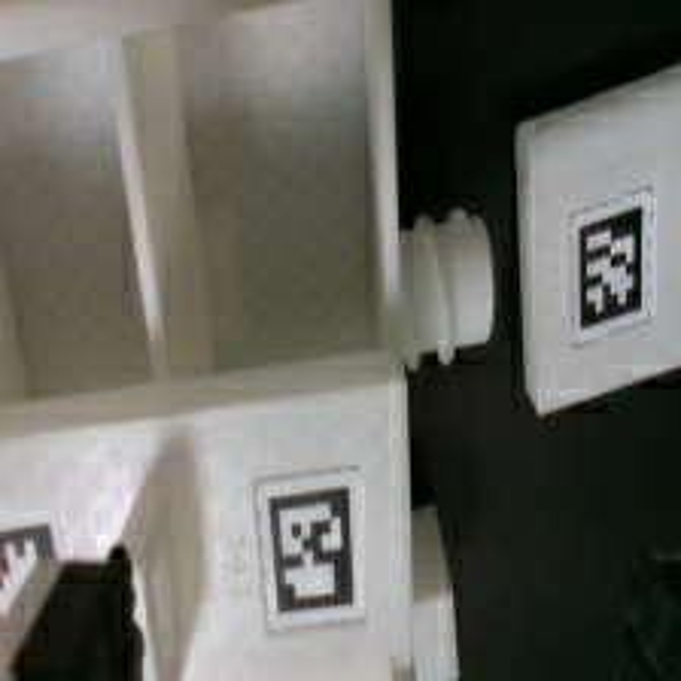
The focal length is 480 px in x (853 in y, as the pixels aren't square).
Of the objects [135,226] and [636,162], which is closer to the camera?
[135,226]

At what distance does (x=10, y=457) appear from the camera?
11.7 centimetres

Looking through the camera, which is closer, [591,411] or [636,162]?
[636,162]

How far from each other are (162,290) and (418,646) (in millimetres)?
102

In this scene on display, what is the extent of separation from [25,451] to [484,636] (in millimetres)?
166

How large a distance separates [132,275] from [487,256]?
0.12 meters

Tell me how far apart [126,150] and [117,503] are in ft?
0.16

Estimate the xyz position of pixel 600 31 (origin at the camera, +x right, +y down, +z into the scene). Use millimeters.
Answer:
(80, -53, 151)

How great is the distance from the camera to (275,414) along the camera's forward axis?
11.4cm

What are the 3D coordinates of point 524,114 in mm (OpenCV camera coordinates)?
(58, -40, 155)

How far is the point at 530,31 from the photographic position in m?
0.15

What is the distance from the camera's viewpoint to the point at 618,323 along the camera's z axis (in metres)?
0.16

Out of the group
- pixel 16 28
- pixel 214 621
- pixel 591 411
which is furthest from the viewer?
pixel 591 411

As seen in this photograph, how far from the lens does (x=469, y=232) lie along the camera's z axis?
0.13 metres

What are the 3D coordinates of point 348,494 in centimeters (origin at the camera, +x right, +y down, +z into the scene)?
(0.1, 2.2, 11.9)

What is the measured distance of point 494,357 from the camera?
172 mm

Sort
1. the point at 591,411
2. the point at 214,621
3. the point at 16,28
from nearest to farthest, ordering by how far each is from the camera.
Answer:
the point at 16,28
the point at 214,621
the point at 591,411

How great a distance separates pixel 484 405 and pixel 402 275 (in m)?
0.07

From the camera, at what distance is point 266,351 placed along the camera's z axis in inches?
6.66

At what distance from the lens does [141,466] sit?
117 mm

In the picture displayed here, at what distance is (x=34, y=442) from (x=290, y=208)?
81 millimetres

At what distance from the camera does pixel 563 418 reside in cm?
17.8
